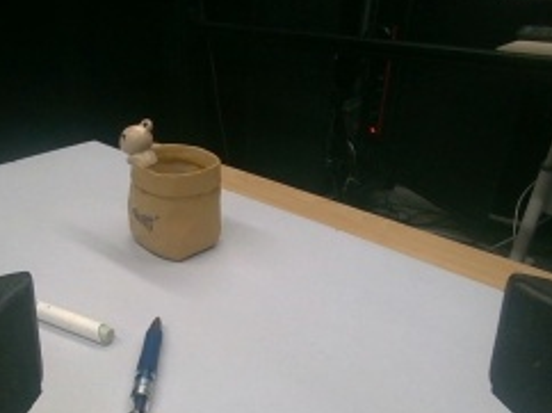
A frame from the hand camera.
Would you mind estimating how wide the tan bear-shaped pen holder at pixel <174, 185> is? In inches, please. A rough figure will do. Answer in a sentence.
Width-wise, the tan bear-shaped pen holder at pixel <174, 185> comes in at 3 in.
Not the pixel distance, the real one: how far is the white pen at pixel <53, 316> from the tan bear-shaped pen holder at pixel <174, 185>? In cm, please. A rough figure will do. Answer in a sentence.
The vector from the white pen at pixel <53, 316> to the tan bear-shaped pen holder at pixel <174, 185> has a length of 13 cm.
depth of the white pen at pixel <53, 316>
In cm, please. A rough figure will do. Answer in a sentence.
The white pen at pixel <53, 316> is at a depth of 34 cm.
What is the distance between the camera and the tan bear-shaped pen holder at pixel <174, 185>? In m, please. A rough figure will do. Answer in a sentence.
The estimated depth of the tan bear-shaped pen holder at pixel <174, 185> from the camera is 0.39 m.
